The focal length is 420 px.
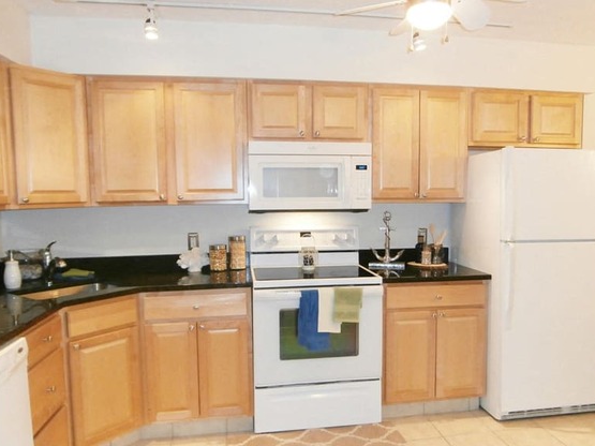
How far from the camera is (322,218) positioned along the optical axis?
10.3 feet

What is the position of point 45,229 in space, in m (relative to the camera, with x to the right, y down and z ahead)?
(-1.72, 0.05, 2.93)

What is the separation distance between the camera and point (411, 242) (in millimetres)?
3251

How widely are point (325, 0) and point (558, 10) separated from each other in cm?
140

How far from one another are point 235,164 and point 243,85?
0.51 meters

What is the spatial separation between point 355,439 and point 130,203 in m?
2.02

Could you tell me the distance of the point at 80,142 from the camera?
2596 millimetres

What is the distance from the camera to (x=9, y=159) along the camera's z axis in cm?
237

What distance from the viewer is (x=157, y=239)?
304cm

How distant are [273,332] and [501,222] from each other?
1565 mm

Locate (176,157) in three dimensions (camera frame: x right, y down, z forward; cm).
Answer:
(-77, -42, 271)

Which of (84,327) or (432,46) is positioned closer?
(84,327)

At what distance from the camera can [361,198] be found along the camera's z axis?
2.78 m

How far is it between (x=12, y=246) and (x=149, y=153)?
114 cm

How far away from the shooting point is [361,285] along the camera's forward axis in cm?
256

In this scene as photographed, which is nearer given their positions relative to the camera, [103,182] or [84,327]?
[84,327]

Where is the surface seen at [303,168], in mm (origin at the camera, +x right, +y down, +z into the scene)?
(45, -358, 2761)

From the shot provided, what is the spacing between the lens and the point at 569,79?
114 inches

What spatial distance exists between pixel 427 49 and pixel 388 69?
0.31m

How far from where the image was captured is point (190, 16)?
258 cm
